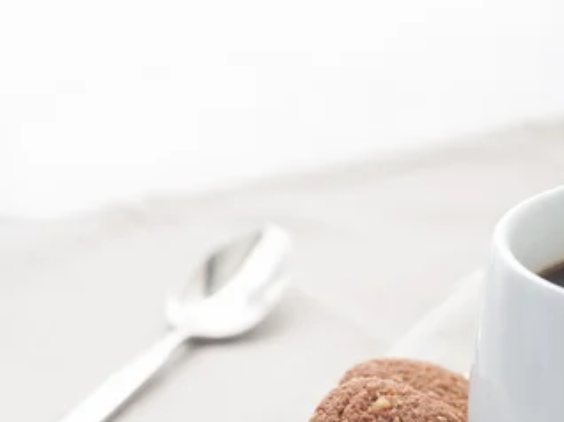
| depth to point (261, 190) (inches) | 30.1 |
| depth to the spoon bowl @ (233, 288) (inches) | 25.8 |
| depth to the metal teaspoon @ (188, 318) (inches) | 25.3 |
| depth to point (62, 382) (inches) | 24.6 |
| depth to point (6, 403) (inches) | 24.1 |
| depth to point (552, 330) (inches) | 18.4 |
